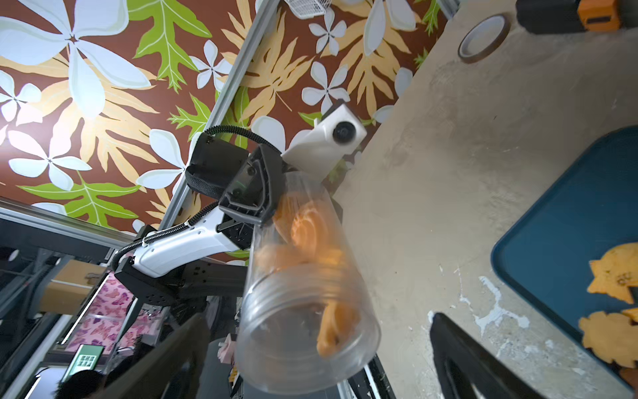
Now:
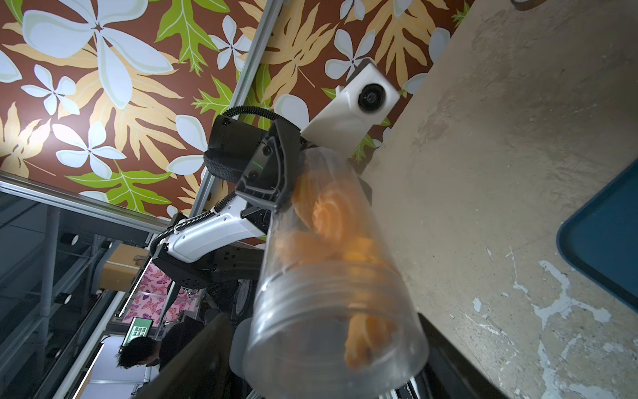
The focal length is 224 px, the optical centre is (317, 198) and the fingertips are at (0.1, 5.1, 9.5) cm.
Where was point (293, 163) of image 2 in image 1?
[276, 184]
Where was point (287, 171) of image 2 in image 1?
[272, 191]
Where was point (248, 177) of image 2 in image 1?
[232, 194]
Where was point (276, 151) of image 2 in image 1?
[260, 172]
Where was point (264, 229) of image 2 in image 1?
[240, 243]
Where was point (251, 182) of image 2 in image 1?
[235, 198]
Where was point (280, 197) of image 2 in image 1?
[265, 213]
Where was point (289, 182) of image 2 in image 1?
[273, 200]
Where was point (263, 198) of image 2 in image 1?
[247, 214]
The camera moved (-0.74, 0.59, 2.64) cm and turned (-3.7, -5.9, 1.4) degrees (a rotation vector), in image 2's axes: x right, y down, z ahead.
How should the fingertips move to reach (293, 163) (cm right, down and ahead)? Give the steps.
In image 1: (276, 184)
Lens distortion: small, but non-square pixels can throw off triangulation
Estimated depth ≈ 14.4 cm
Right of the camera ≈ -1.5 cm
Down from the camera ≈ -2.1 cm
Offset = (right, down, depth) - fingertips = (-1.5, -2.1, 14.4) - (0.1, 5.1, 9.5) = (-1.6, -7.2, 4.9) cm
Would the fingertips close on that exact spot? no
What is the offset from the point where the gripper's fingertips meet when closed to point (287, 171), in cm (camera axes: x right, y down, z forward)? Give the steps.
In image 1: (272, 191)
Lens distortion: small, but non-square pixels can throw off triangulation
Estimated depth ≈ 13.6 cm
Right of the camera = (x - centre x) × depth / focal length = (287 - 317) × 13.6 / 224 = -1.8 cm
Down from the camera = (y - centre y) × depth / focal length = (171 - 198) × 13.6 / 224 = -1.6 cm
Offset = (right, down, depth) - fingertips = (-1.8, -1.6, 13.6) - (0.1, 5.1, 9.5) = (-1.9, -6.7, 4.1) cm
Would the fingertips close on that exact spot? no
